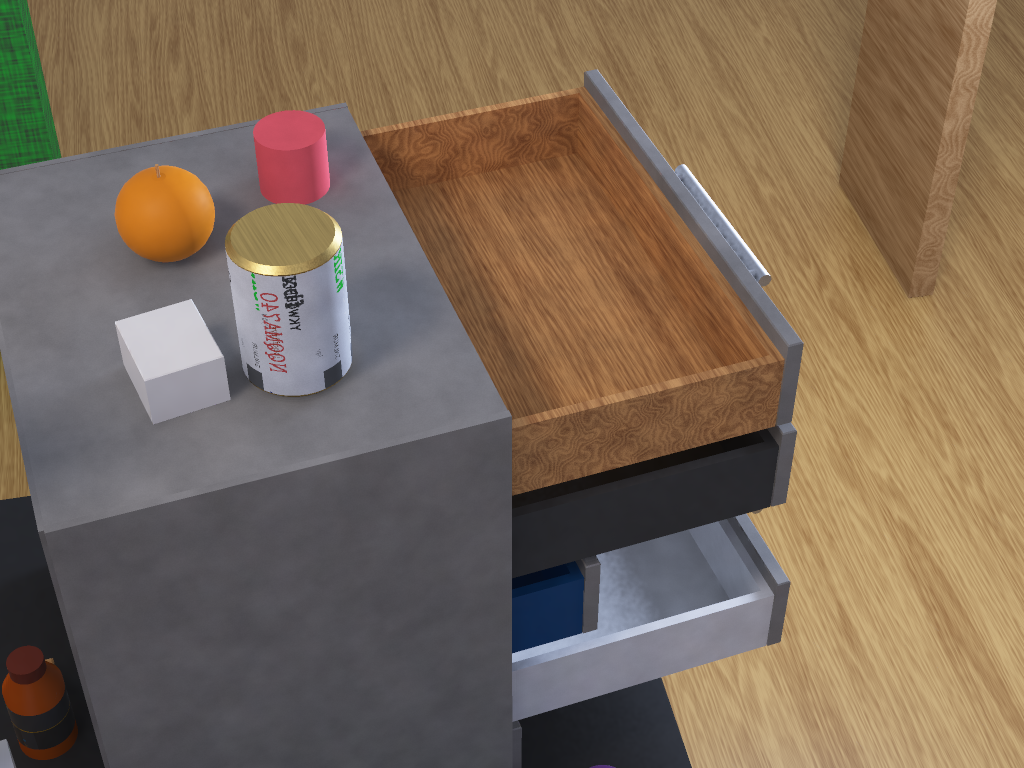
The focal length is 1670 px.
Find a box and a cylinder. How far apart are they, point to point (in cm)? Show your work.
Box: pixel (173, 361), depth ≈ 106.9 cm
Cylinder: pixel (292, 157), depth ≈ 123.0 cm
Offset in the image plane ≈ 16.3 cm
Depth offset = 123.0 - 106.9 = 16.1 cm
Straight-line distance = √(offset in the image plane² + depth offset²) = √(16.3² + 16.1²) = 22.9 cm
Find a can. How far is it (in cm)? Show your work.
Pixel: (290, 298)
Edges: (278, 204), (305, 395)
Apparent span = √((305 - 278)² + (395 - 204)²) = 193 px
Physical span ≈ 12.6 cm
Distance = focal length × physical span / apparent span = 1670 × 12.6 / 193 = 109.0 cm
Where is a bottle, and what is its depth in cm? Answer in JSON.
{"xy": [38, 704], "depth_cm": 136.8}
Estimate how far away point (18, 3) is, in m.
2.44
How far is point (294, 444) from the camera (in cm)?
106.9
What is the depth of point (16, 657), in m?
1.36
